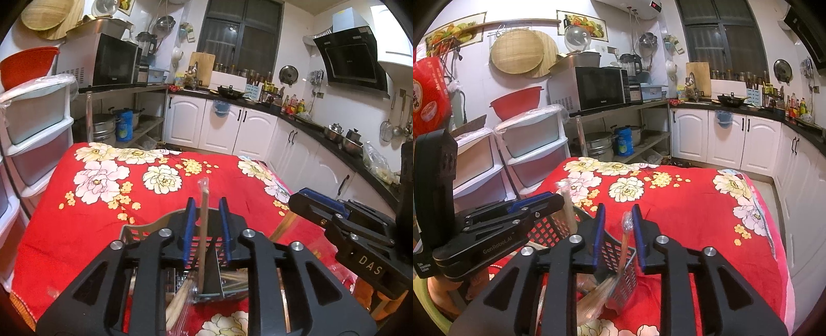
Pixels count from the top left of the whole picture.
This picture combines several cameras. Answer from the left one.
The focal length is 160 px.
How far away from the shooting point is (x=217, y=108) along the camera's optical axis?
152.8 centimetres

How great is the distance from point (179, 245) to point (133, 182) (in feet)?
1.173

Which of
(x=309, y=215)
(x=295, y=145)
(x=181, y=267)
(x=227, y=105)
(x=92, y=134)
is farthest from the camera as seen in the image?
(x=227, y=105)

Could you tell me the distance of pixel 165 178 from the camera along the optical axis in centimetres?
42.4

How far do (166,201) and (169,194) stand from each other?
2.4 cm

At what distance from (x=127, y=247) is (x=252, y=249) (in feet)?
0.205

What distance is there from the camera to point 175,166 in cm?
47.8

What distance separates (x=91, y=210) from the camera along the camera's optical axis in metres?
0.277

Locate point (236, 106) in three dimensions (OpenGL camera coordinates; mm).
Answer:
(317, 619, -1593)

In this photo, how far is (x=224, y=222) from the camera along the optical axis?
0.091 meters

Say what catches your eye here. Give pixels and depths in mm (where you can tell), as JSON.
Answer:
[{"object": "red flowered cloth", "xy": [98, 186], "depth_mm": 338}, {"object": "plastic-wrapped wooden utensil", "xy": [203, 233]}, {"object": "black mesh basket", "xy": [145, 231]}]

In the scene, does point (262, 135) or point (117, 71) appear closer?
point (117, 71)

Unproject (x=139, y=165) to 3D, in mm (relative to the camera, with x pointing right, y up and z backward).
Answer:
(-196, 1, -440)

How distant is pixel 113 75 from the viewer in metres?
0.620

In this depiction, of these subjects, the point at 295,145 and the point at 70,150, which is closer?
the point at 70,150

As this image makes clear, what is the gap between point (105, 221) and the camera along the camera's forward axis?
26.7 cm

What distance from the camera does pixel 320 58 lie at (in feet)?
4.495

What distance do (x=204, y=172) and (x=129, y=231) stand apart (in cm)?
35.1
